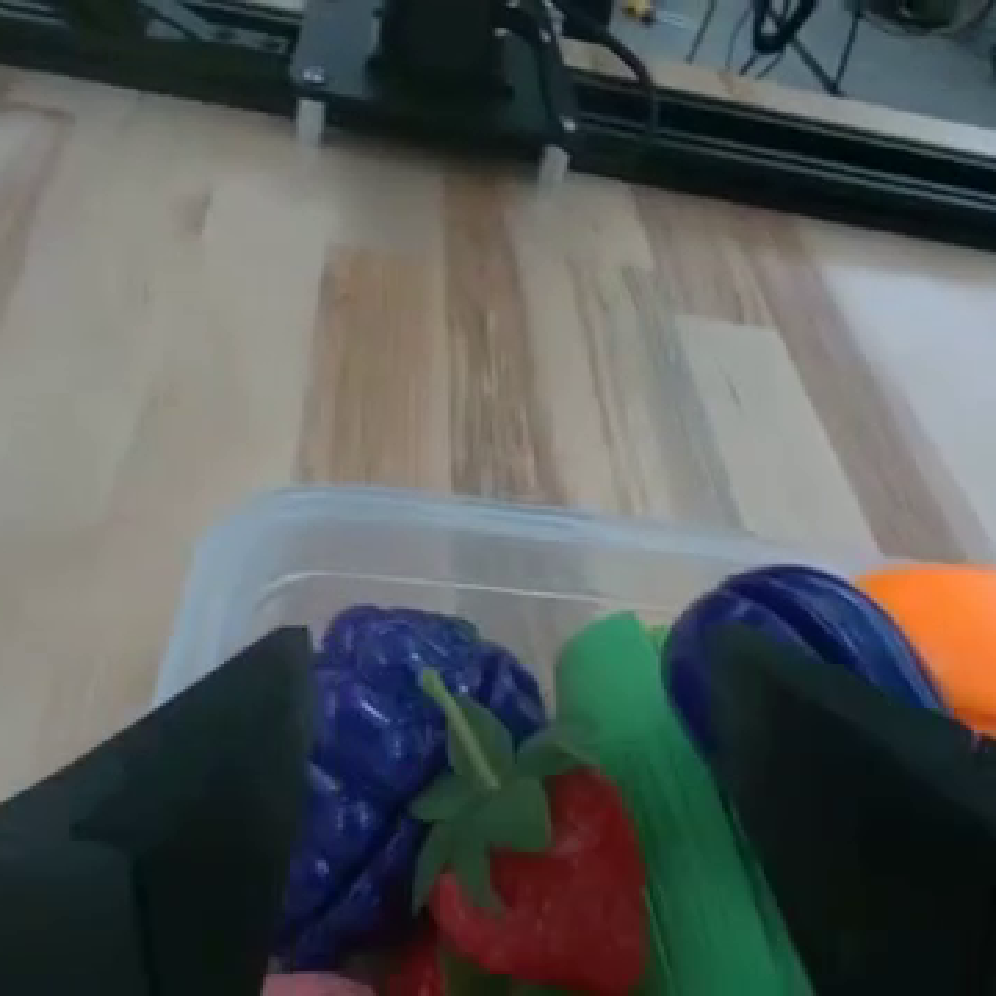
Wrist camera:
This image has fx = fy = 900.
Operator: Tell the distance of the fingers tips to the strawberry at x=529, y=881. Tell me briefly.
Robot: 35 mm, roughly.
